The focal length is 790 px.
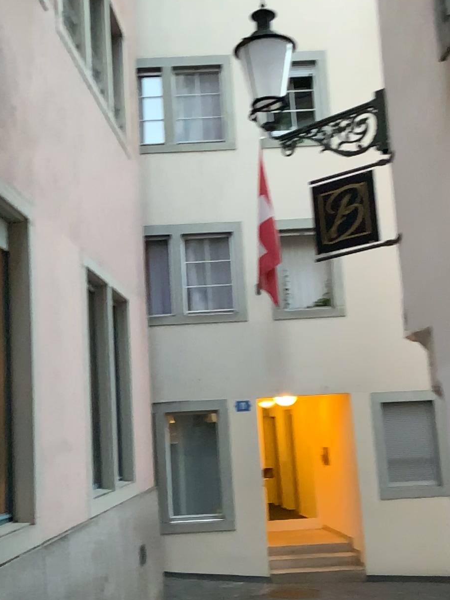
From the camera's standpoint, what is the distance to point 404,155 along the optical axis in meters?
4.80

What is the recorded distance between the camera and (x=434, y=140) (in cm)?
427

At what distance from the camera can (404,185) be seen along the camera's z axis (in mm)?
4801

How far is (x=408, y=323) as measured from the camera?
495 cm

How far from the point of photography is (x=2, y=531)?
4.52 meters
